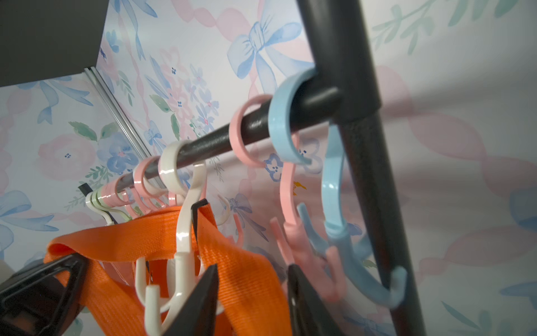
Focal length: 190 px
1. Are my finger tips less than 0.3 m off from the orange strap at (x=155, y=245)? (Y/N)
Y
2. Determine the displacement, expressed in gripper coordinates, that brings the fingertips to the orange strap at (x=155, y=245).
0.097 m left, then 0.053 m down, then 0.066 m forward
